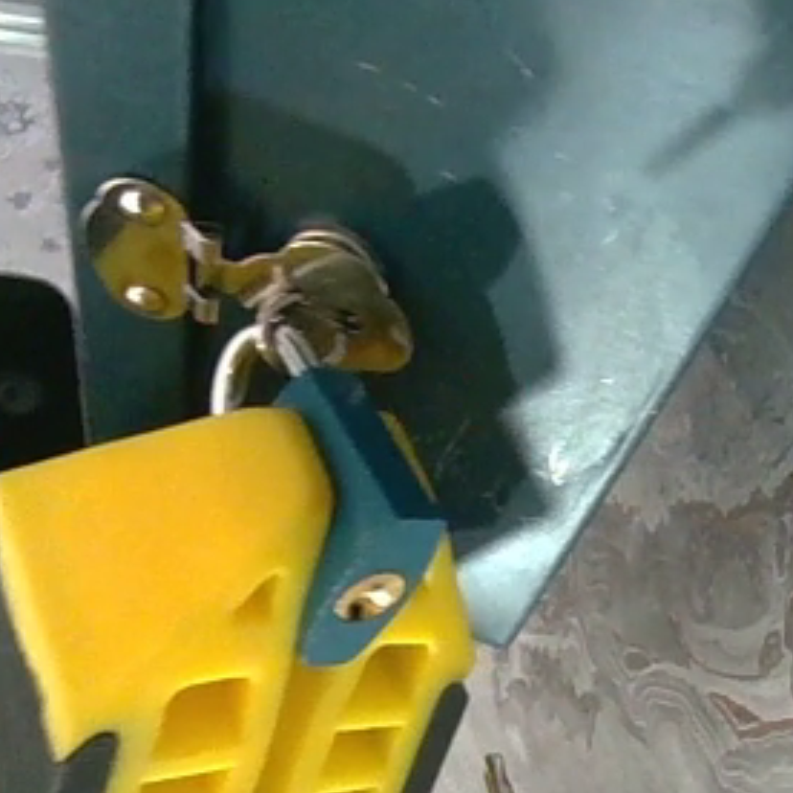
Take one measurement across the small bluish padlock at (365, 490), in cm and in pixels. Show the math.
Physical size: about 2.8 cm
Endpoints: (356, 380), (377, 632)
Size in the image = sqrt((377 - 356)^2 + (632 - 380)^2) = 253 px
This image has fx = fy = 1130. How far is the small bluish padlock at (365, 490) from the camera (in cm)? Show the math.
Distance = focal length * physical size / size in the image = 1130 * 2.8 / 253 = 12.5 cm
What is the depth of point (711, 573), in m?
0.230
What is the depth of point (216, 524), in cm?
11.5
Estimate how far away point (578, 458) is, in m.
0.150
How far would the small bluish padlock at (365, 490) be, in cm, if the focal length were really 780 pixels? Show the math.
Distance = focal length * physical size / size in the image = 780 * 2.8 / 253 = 8.6 cm
